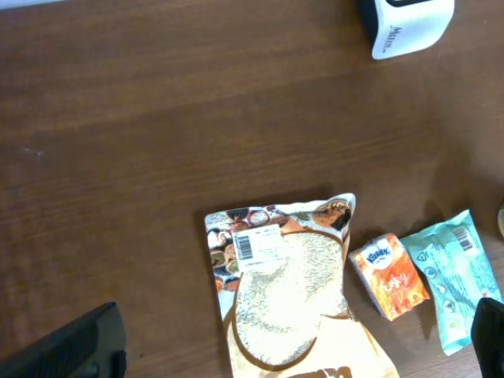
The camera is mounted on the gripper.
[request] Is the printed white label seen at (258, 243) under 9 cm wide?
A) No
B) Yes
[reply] B
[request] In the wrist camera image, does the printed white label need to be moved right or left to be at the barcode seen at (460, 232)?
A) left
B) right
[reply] B
